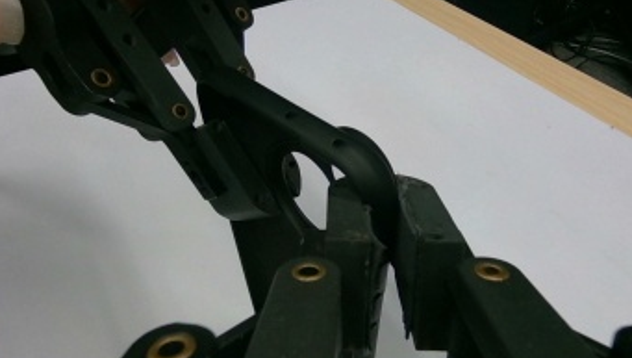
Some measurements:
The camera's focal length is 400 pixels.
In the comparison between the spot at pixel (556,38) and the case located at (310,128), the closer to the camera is the case located at (310,128).
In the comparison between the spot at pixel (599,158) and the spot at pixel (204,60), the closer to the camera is the spot at pixel (204,60).
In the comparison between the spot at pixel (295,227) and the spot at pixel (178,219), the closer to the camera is the spot at pixel (295,227).
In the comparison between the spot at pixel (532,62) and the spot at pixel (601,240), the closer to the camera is the spot at pixel (601,240).
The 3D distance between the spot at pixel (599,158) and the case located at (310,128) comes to 33.5 centimeters.
